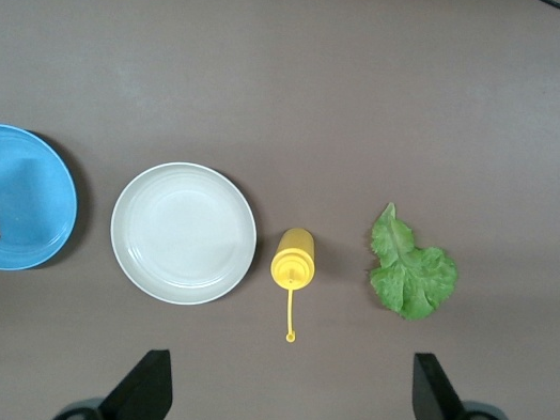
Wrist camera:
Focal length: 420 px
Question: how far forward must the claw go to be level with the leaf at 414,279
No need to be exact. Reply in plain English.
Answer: Along the tool axis, the leaf at 414,279 sits beyond the tool tip by 417 mm.

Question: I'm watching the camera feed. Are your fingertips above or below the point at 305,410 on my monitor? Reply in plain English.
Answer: The fingertips appear above the point at 305,410 in the camera image.

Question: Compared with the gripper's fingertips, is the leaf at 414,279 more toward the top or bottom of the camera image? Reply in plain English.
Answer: The leaf at 414,279 is nearer the top of the camera image than the gripper's fingertips.

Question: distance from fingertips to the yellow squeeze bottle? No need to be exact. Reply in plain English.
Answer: Measured from the fingertips, the yellow squeeze bottle is 278 mm away.

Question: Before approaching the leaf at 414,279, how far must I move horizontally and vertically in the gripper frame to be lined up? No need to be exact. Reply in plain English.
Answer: The in-plane displacement from the gripper axis to the leaf at 414,279 amounts to 144 mm right and 85 mm down.

